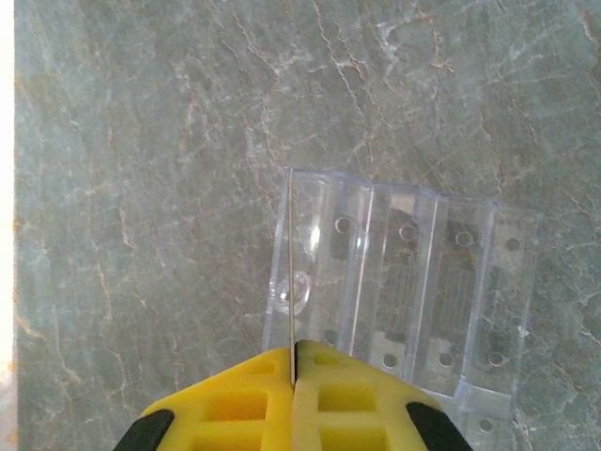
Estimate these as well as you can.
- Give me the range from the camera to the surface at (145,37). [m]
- It's roughly 0.300 meters from the lens.
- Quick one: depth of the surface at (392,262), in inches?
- Roughly 8.5 inches from the viewpoint.
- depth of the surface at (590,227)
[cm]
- 18.1 centimeters, roughly.
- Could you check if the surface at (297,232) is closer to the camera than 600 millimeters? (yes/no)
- yes
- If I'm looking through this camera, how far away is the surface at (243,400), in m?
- Estimated at 0.072 meters.
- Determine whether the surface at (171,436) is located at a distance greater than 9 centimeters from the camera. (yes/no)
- no
